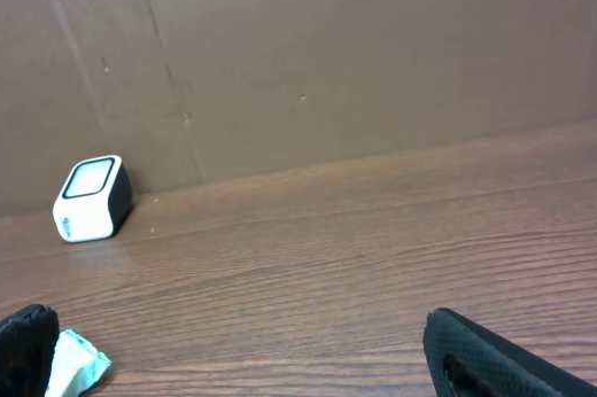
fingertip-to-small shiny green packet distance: 10.7 inches
